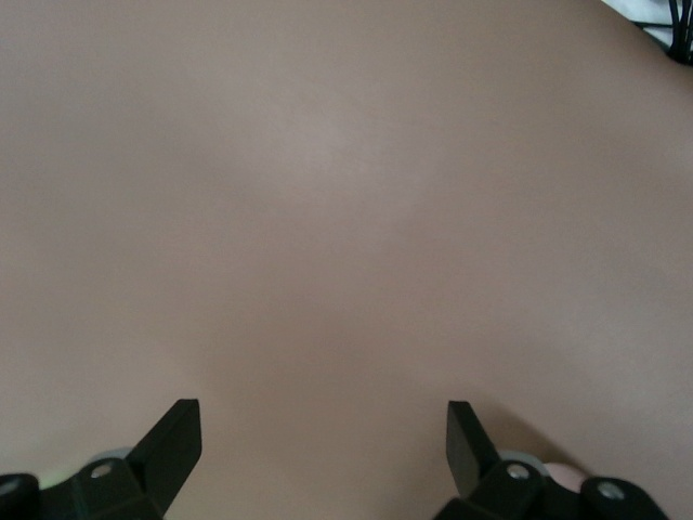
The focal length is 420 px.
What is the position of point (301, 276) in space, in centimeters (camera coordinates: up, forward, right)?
(-1.6, 54.5, -6.3)

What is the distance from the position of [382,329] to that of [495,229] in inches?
7.24

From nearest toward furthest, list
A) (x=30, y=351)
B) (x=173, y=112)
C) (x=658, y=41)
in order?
(x=658, y=41), (x=173, y=112), (x=30, y=351)

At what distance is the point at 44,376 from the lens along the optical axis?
62.5cm

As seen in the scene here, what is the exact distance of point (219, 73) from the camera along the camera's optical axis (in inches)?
21.68

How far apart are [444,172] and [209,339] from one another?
379 millimetres

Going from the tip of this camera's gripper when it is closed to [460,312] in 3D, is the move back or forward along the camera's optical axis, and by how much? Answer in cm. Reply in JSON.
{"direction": "forward", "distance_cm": 34.7}

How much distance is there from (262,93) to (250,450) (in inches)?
18.76

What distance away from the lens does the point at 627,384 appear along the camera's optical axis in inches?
18.98

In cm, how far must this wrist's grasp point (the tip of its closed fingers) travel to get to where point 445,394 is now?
39.1

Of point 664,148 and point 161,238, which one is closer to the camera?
point 664,148

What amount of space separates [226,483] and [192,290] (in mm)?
273

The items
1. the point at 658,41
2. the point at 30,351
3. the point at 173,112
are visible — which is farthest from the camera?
the point at 30,351

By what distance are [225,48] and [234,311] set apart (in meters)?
0.348

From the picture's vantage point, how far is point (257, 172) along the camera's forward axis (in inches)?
21.59

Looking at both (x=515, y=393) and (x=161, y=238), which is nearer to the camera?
(x=515, y=393)

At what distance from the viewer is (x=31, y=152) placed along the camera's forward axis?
608mm

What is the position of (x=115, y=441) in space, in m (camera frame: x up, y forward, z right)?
(-0.259, 0.609, -0.344)

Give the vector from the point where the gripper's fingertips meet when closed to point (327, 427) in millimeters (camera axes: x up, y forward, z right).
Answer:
(-151, 385, -19)

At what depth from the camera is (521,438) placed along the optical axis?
506 millimetres

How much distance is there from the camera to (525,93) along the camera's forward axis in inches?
19.11

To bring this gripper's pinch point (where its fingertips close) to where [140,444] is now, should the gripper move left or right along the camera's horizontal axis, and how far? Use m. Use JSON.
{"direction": "left", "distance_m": 0.050}

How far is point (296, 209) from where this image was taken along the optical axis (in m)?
0.542

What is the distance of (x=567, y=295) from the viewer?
48.9 centimetres

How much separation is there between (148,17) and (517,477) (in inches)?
26.78

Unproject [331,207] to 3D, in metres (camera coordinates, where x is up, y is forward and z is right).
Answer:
(0.073, 0.533, -0.023)

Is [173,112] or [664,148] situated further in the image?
[173,112]
